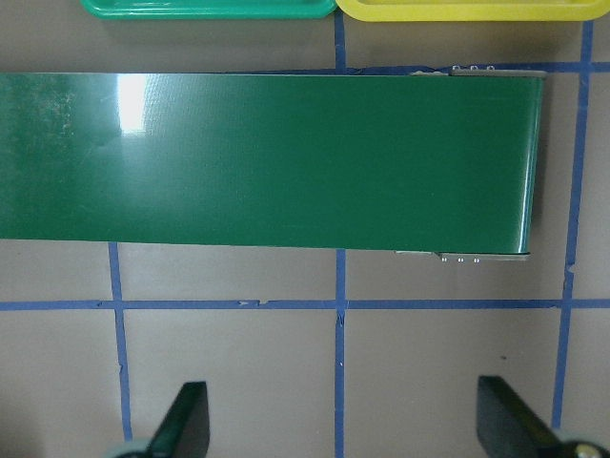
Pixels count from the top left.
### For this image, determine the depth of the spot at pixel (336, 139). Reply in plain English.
The distance from the camera to the spot at pixel (336, 139) is 38.6 cm.

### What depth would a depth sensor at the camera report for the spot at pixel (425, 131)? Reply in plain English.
The z-distance from the camera to the spot at pixel (425, 131) is 38.1 cm.

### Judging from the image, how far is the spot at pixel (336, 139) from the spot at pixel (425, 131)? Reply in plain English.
The estimated distance from the spot at pixel (425, 131) to the spot at pixel (336, 139) is 7.6 cm.

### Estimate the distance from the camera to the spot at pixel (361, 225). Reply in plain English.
In camera coordinates, the spot at pixel (361, 225) has a depth of 39.6 cm.

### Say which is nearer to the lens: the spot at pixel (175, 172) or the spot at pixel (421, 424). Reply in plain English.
In the depth comparison of the spot at pixel (175, 172) and the spot at pixel (421, 424), the closer one is the spot at pixel (175, 172).

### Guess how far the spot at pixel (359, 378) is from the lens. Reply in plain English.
From the lens, the spot at pixel (359, 378) is about 49.7 cm away.

